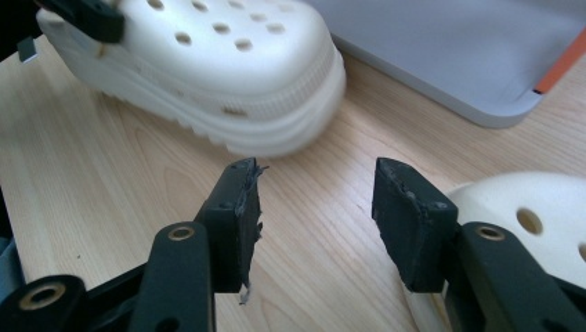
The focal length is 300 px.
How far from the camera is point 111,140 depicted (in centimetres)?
26.8

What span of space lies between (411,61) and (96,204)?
0.875ft

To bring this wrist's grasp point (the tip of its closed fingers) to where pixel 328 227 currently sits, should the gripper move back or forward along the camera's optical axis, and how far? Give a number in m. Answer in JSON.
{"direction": "forward", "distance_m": 0.074}

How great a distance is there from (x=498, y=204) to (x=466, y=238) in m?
0.059

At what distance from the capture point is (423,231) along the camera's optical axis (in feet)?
0.236

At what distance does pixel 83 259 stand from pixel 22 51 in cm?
32.4

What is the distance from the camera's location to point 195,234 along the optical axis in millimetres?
68

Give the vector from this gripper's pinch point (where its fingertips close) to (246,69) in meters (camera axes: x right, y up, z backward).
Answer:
(-0.032, 0.056, -0.042)

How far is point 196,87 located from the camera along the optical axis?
0.166 metres

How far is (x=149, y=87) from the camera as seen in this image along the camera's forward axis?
0.650 ft

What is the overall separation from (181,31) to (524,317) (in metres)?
0.178

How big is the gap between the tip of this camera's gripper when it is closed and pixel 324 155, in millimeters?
101

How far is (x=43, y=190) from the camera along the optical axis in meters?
0.257

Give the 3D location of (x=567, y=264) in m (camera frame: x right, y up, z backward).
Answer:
(0.089, -0.032, -0.096)

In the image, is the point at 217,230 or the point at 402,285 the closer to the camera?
the point at 217,230

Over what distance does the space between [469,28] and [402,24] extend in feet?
0.158

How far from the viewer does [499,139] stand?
0.189 meters

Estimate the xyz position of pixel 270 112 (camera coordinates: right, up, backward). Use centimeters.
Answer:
(-1.2, 3.0, -17.0)

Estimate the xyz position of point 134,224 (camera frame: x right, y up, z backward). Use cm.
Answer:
(-11.6, -4.3, -22.0)

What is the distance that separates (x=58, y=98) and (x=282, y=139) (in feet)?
0.918

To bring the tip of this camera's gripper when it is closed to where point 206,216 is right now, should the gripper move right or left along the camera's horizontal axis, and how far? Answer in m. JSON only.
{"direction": "left", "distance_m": 0.029}

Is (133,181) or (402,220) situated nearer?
(402,220)

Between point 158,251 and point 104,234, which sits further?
point 104,234

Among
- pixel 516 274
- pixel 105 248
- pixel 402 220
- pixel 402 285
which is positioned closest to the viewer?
pixel 516 274

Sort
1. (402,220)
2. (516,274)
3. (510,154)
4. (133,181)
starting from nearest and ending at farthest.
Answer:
(516,274)
(402,220)
(510,154)
(133,181)

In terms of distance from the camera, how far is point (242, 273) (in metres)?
0.075

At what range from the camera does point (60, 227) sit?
0.768 ft
